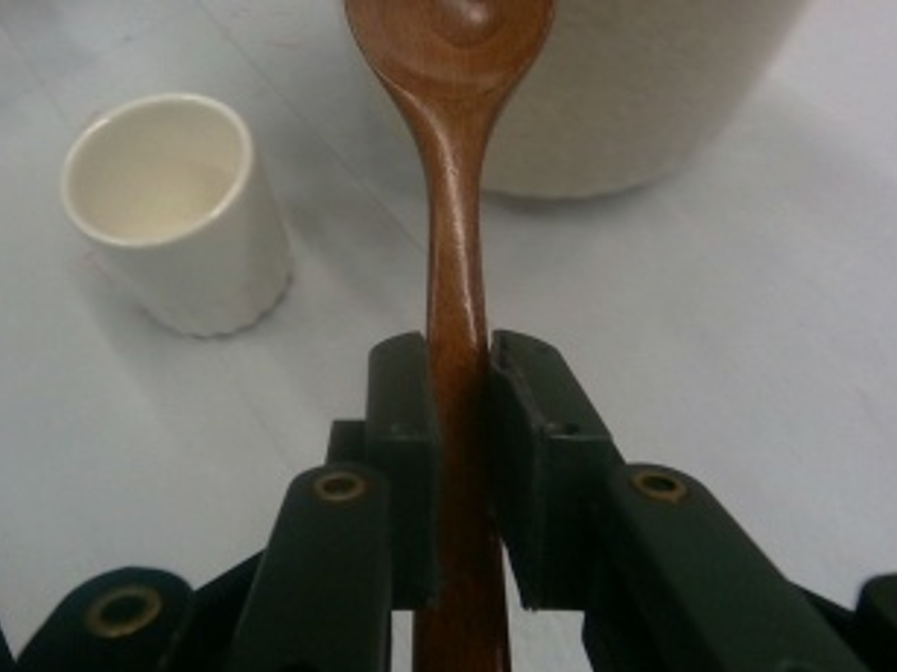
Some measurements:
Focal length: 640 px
How long is the cup located at <168, 200> in actual size in m? Answer: 0.083 metres
In this image, is the cup located at <168, 200> narrower than 0.1 metres? True or false? Answer: true
I'd like the distance from the camera to the cup located at <168, 200>. Measure in m. Answer: 0.242 metres
